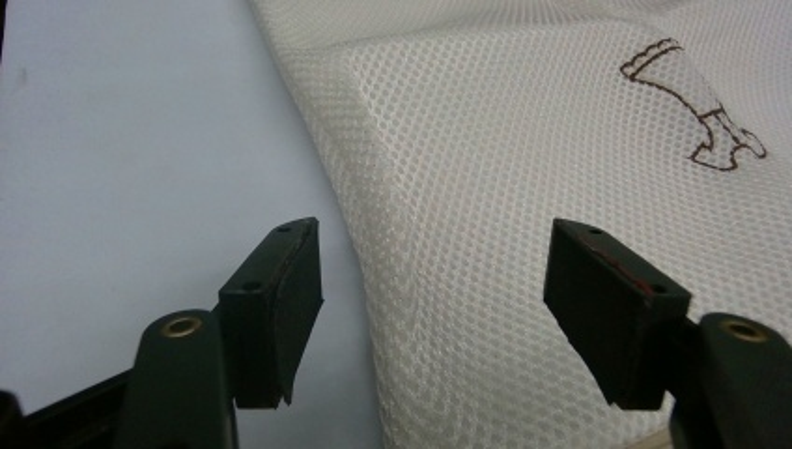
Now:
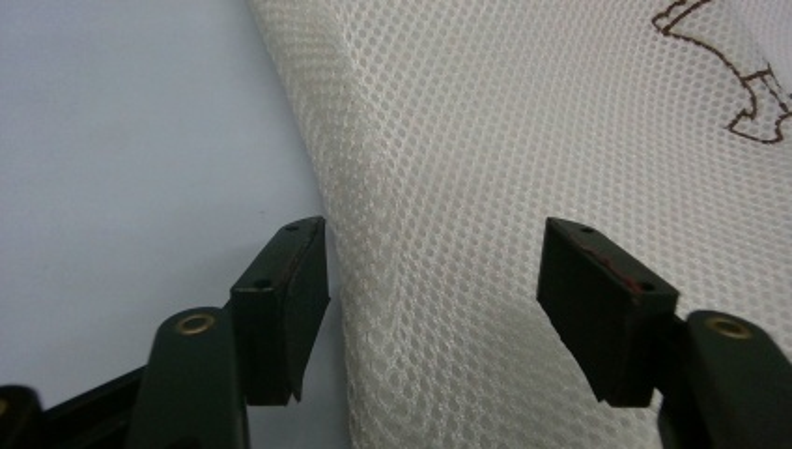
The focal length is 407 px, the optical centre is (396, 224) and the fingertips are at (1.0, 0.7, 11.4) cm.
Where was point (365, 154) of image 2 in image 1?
[385, 187]
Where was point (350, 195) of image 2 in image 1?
[373, 221]
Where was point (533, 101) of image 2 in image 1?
[522, 139]
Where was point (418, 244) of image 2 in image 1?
[431, 262]
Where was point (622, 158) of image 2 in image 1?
[601, 185]
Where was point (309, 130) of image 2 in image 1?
[333, 168]
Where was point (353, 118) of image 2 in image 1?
[374, 158]
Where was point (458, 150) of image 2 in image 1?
[460, 182]
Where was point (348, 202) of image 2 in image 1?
[371, 228]
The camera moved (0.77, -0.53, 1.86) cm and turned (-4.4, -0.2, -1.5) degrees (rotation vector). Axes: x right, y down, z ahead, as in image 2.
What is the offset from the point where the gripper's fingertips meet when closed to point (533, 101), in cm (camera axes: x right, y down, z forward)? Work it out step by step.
Same point in image 1: (522, 139)
Lens distortion: small
Corrected for the turn = (522, 139) rotated by (4.4, 0.2, 1.5) degrees = (529, 109)
Disparity in y = 109 − 101 = 8 px, too small to triangulate
Estimated depth ≈ 16.3 cm
Right of the camera = (x − centre x) × depth / focal length = (533 − 396) × 16.3 / 407 = 5.5 cm
Down from the camera = (y − centre y) × depth / focal length = (101 − 224) × 16.3 / 407 = -4.9 cm
From the fingertips = (right, down, depth) − fingertips = (5.5, -4.9, 16.3) − (1.0, 0.7, 11.4) = (4.5, -5.6, 4.9) cm
Between the fingers? no
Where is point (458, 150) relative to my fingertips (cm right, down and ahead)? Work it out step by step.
Same point in image 1: (460, 182)
Lens distortion: small
Corrected for the turn = (460, 182) rotated by (4.4, 0.2, 1.5) degrees = (464, 152)
Disparity in x = 464 − 458 = 6 px, too small to triangulate
Estimated depth ≈ 14.6 cm
Right of the camera = (x − centre x) × depth / focal length = (458 − 396) × 14.6 / 407 = 2.2 cm
Down from the camera = (y − centre y) × depth / focal length = (150 − 224) × 14.6 / 407 = -2.7 cm
From the fingertips = (right, down, depth) − fingertips = (2.2, -2.7, 14.6) − (1.0, 0.7, 11.4) = (1.2, -3.4, 3.2) cm
Between the fingers? no
